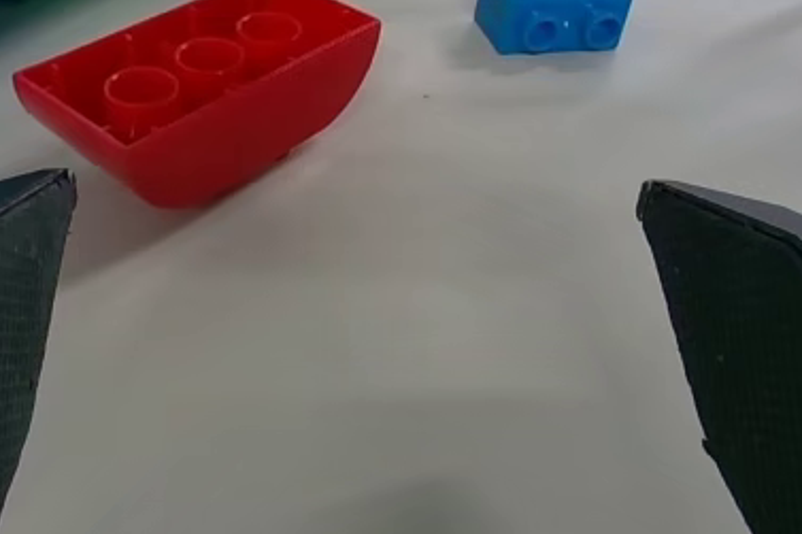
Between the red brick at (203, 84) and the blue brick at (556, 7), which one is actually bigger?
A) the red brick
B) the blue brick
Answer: A) the red brick
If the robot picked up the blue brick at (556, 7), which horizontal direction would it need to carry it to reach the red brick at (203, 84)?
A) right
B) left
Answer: B) left
